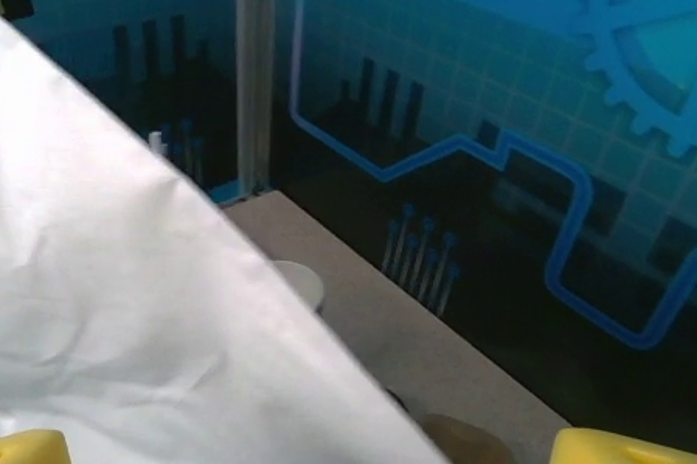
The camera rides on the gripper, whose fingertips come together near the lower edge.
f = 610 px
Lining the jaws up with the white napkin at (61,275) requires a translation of 55 mm to the left and 4 mm up.
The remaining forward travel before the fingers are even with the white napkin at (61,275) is 49 mm.
